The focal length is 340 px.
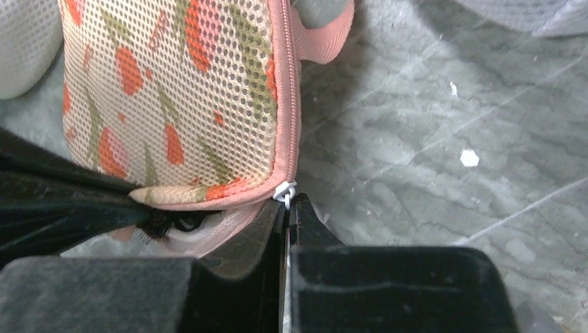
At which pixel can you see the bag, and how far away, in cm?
(170,89), 15.6 cm

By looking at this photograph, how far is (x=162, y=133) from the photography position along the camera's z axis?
16.8 centimetres

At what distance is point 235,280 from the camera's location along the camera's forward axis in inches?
1.71

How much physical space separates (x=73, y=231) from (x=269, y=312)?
14.3 cm

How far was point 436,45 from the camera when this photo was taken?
0.476 feet

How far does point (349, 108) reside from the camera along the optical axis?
6.36 inches

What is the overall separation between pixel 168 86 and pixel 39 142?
0.194 meters

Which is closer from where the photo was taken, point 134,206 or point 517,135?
point 517,135

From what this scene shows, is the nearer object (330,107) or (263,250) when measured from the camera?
(263,250)

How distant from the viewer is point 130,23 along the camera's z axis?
0.528ft

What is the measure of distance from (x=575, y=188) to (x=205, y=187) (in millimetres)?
149

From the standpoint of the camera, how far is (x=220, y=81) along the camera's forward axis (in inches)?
5.45

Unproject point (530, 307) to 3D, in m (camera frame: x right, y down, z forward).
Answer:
(0.083, 0.050, 0.118)

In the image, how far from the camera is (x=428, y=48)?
146 mm

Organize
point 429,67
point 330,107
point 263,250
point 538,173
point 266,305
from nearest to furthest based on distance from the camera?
point 266,305 → point 263,250 → point 538,173 → point 429,67 → point 330,107

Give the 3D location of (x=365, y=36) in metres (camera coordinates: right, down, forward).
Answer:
(0.034, -0.062, 0.160)

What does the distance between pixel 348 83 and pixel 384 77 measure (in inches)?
0.67

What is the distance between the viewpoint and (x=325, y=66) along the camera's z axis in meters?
0.169
